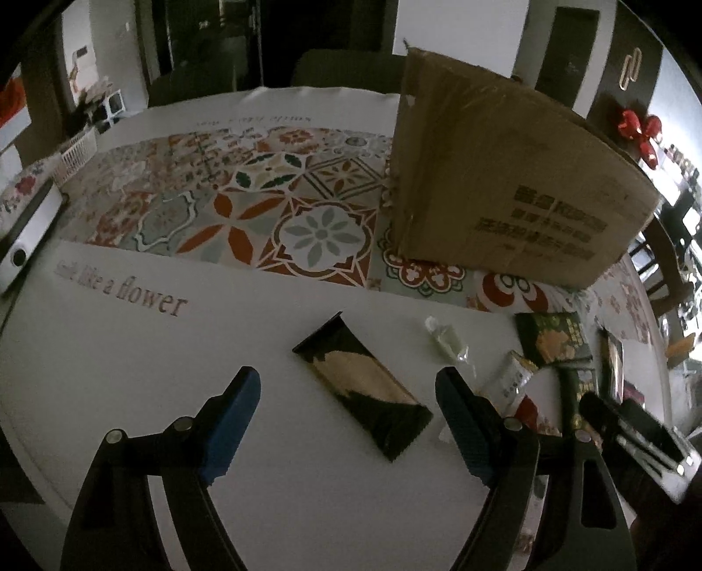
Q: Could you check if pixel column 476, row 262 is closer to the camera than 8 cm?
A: No
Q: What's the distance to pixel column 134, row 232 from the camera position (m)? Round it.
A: 0.22 m
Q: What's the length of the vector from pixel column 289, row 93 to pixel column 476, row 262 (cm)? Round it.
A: 58 cm
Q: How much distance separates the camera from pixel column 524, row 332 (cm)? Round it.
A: 18 cm
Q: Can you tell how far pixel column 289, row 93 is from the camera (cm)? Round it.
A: 48 cm
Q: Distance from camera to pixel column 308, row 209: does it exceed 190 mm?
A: Yes
